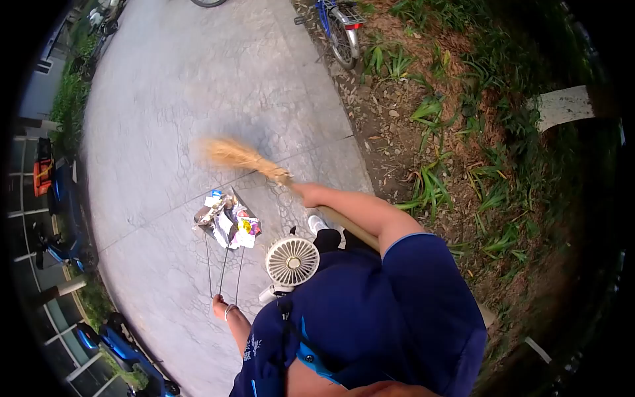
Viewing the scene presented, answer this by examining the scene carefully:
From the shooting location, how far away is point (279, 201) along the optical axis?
1331mm

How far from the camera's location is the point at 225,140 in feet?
3.570

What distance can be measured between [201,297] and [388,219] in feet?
5.452

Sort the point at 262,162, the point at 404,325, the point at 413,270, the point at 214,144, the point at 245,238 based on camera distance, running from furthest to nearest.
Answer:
the point at 214,144
the point at 245,238
the point at 262,162
the point at 413,270
the point at 404,325

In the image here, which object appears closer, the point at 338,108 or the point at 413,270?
the point at 413,270

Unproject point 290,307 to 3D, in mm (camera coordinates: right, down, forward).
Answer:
(-45, 165, 276)

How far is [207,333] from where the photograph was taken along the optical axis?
1.316 metres

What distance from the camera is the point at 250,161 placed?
92.1 centimetres

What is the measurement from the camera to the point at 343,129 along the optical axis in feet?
4.213

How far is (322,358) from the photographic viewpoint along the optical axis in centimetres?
17.4

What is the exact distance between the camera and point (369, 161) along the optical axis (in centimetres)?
132.4

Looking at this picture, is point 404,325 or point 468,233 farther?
point 468,233

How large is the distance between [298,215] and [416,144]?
94.0 centimetres

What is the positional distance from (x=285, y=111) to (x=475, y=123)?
140.0 centimetres

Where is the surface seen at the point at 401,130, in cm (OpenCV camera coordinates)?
(56.4, -47.0, 128.1)

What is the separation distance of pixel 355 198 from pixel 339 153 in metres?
0.899

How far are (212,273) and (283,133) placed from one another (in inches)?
46.36

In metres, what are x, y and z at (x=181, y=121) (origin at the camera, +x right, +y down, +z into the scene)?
(-1.123, -0.626, 1.287)

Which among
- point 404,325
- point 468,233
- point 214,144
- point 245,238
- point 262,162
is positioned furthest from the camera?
point 468,233

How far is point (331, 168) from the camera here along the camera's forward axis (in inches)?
51.59

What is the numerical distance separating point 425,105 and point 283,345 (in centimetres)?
145.8

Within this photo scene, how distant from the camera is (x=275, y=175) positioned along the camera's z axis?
748mm
